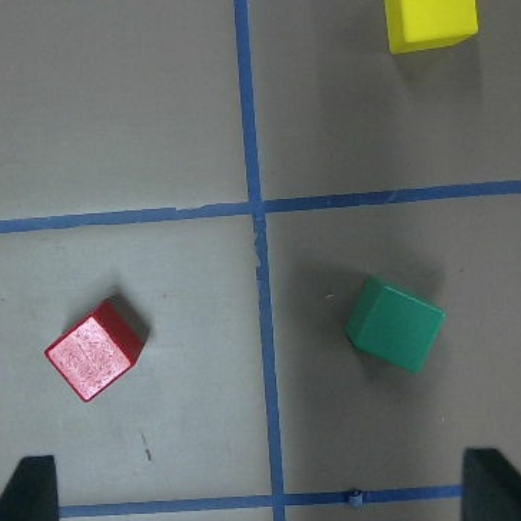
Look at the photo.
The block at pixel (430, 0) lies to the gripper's right.
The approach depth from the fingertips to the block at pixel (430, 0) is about 308 millimetres.
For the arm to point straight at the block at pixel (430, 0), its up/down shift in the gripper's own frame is 177 millimetres up.
